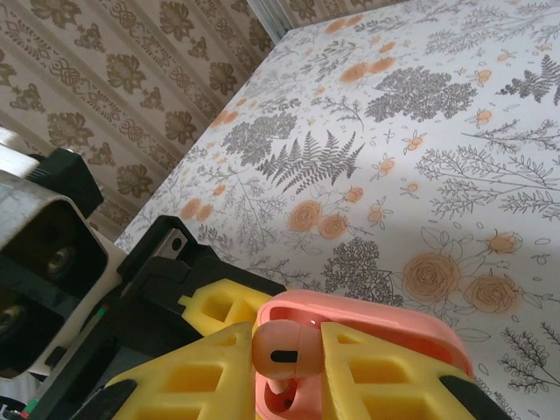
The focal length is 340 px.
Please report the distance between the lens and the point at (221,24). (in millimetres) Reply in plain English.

Looking through the camera, the point at (221,24) is about 702 mm away.

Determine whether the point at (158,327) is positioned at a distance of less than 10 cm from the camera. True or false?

false

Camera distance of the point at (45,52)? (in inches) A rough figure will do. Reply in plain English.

The distance between the lens and the point at (45,52) is 21 in.

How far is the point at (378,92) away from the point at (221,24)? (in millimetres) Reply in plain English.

A string stretched from the point at (378,92) to the point at (221,24) would measure 442 mm.

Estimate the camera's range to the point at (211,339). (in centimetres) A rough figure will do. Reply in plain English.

From the lens, the point at (211,339) is about 8 cm away.

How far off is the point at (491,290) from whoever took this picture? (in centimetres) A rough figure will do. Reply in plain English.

Looking through the camera, the point at (491,290) is about 23 cm away.

